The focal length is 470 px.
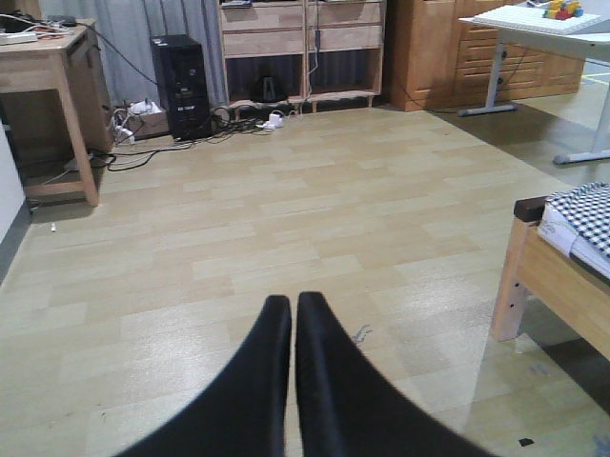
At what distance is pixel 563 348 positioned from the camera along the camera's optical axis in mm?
1347

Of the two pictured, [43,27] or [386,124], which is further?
[386,124]

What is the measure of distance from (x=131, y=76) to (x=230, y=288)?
99.74 inches

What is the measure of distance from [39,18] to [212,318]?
2.373 meters

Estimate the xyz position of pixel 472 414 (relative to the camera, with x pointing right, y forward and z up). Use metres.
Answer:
(0.435, 1.159, -0.502)

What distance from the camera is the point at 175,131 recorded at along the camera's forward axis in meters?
3.046

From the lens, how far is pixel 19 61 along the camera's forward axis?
190.6 centimetres

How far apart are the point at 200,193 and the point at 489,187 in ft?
4.225

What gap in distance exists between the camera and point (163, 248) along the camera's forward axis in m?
1.742

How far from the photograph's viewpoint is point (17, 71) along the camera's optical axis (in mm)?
1920

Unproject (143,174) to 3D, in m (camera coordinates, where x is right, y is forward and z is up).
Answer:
(-0.822, 2.572, 0.189)

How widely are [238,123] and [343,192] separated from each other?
1.128m

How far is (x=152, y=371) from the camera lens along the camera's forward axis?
131.9 cm

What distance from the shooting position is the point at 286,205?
2.005 metres

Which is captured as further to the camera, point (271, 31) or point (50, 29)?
point (271, 31)

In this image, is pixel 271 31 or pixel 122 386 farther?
pixel 271 31

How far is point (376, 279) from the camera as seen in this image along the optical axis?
1.515 metres

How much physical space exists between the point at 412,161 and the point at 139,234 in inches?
53.04

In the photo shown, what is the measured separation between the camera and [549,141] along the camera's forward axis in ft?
8.491

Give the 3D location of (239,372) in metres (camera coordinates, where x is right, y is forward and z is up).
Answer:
(-0.009, 0.079, -0.027)

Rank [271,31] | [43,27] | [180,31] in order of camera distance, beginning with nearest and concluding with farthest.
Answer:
[43,27] → [271,31] → [180,31]

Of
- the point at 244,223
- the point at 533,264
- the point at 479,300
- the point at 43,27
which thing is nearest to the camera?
the point at 533,264

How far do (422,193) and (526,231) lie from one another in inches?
39.36
